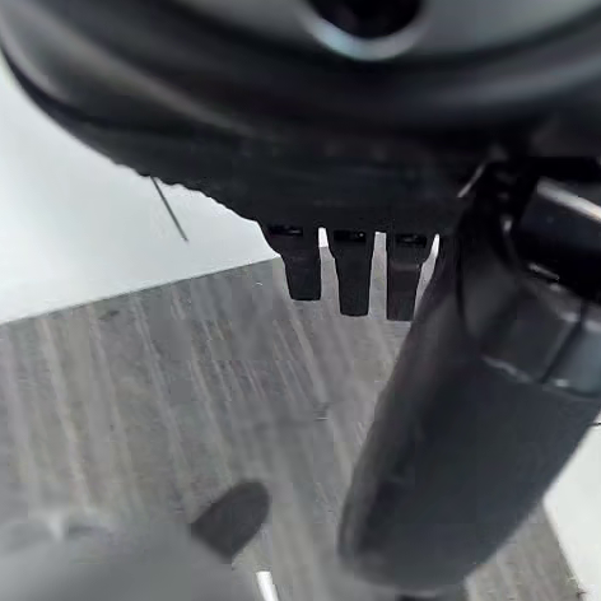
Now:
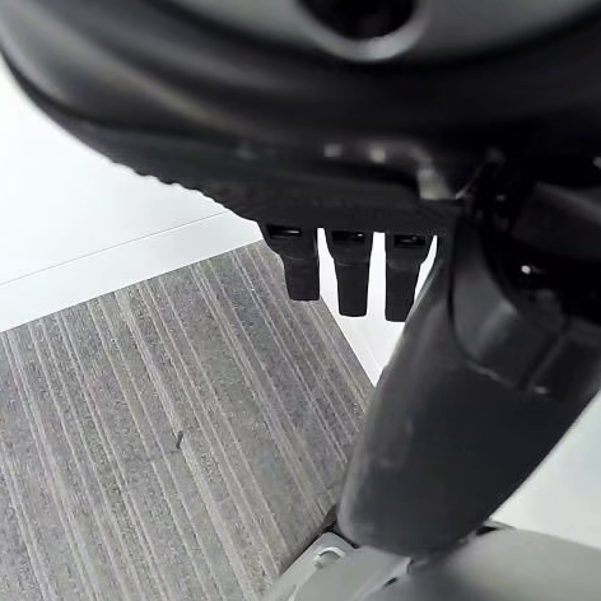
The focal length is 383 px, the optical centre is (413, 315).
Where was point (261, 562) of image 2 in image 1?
hidden
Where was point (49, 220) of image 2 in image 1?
hidden
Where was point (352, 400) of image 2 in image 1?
hidden
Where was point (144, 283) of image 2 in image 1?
hidden
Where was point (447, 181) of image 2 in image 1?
on the gripper
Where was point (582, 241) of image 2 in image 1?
on the gripper
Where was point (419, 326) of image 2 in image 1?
on the gripper
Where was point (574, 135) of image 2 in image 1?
on the gripper
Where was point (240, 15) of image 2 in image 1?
on the gripper
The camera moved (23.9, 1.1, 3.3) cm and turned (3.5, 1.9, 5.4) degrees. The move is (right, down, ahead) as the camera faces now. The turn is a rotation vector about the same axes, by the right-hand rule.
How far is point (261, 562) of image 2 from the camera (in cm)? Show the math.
Same point in image 1: hidden, so can't triangulate
Estimated depth: about 54.9 cm
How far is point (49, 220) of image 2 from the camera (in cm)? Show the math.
Same point in image 1: hidden, so can't triangulate
Estimated depth: about 47.3 cm
